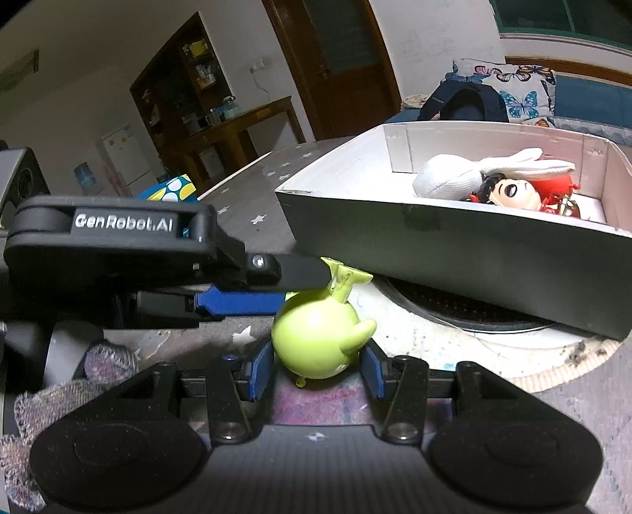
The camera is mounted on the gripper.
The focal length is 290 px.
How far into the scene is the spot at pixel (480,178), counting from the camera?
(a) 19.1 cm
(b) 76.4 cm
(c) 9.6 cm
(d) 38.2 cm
a
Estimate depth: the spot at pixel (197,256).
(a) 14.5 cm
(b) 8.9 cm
b
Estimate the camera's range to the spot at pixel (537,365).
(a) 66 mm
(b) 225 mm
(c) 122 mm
c
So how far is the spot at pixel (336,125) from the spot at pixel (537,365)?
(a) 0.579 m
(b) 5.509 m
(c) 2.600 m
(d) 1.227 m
c
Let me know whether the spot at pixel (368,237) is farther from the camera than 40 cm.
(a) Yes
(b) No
b
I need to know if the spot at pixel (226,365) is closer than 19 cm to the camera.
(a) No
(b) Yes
b
